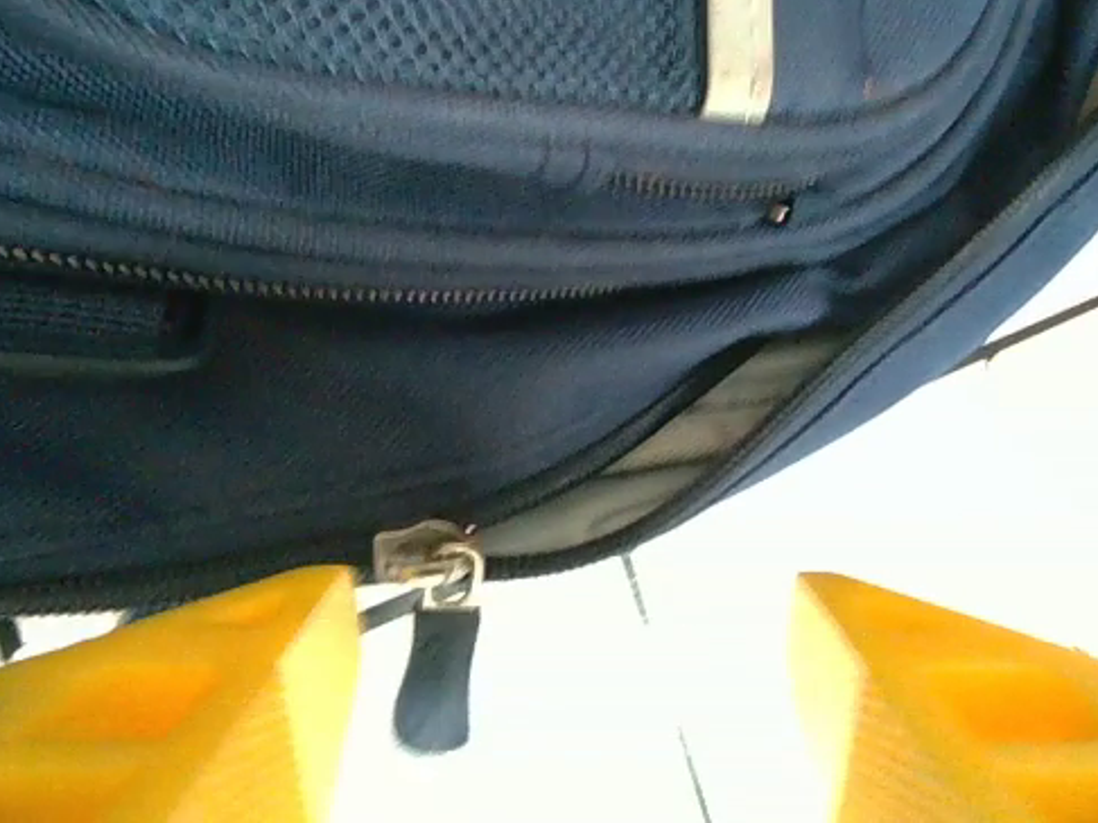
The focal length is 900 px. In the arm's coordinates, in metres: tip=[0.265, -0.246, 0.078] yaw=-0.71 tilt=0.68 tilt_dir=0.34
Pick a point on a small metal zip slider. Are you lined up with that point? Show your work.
Small metal zip slider: pixel (434, 559)
Where the gripper would land if lowered vertically: (484, 558)
Gap right in the image ≈ -0.007 m
Gap up in the image ≈ 0.001 m
Image right, in the arm's axes = (cos(yaw), sin(yaw)) = (cos(-0.71), sin(-0.71)) = (0.758, -0.652)
Image up, in the arm's axes = (-sin(yaw), cos(yaw)) = (0.652, 0.758)
Move = gap right × image right + gap up × image up = -0.007 × (0.758, -0.652) + 0.001 × (0.652, 0.758) = (-0.005, 0.005) m
Goal = tip + move = (0.265, -0.246) + (-0.005, 0.005) = (0.260, -0.241) m
Distance to move = √((-0.005)² + 0.005²) = 0.007 m
Lined up (within 0.02 m)? 0.007 < 0.02, so yes
